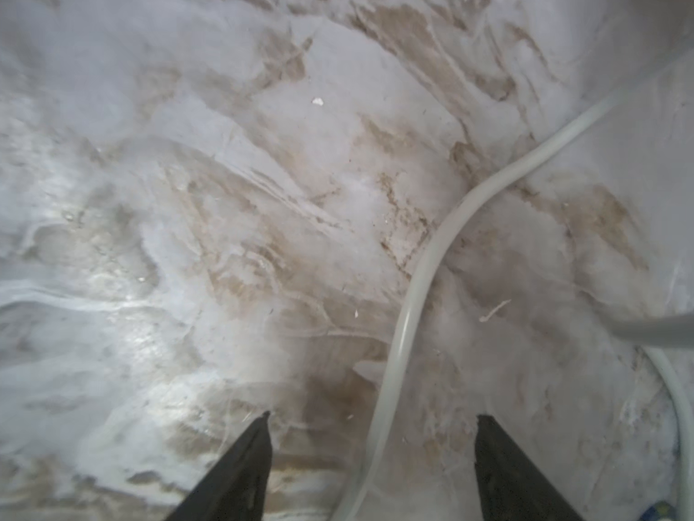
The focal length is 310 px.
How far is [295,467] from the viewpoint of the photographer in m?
0.125

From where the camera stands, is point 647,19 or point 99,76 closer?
point 99,76

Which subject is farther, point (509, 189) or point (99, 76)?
point (509, 189)

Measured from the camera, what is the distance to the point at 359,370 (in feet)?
0.412

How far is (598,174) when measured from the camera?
0.137 metres

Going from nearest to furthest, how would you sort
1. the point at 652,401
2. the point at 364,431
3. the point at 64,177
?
the point at 64,177 < the point at 364,431 < the point at 652,401

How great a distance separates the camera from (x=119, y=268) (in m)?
0.108

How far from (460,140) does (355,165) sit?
4.6 cm

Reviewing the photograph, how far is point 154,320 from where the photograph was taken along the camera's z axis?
0.365 feet

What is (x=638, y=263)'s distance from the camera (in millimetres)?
146

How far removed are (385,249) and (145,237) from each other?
84 mm

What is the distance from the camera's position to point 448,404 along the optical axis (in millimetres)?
134

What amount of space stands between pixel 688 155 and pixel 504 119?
4.54 inches

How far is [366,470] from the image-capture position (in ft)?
0.428

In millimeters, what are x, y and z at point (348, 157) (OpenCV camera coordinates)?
(1, -36, 117)

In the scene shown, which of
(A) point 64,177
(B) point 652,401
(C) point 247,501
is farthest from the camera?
(B) point 652,401

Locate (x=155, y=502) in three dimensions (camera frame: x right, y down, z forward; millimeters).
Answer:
(-68, 81, 117)

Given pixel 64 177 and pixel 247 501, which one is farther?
pixel 64 177

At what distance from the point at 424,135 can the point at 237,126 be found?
7.0cm

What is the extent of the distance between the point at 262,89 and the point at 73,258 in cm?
8.0

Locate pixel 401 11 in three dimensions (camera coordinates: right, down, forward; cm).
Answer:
(2.1, -8.9, 11.5)

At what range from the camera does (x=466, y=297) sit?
131 millimetres

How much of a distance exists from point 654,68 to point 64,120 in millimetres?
245
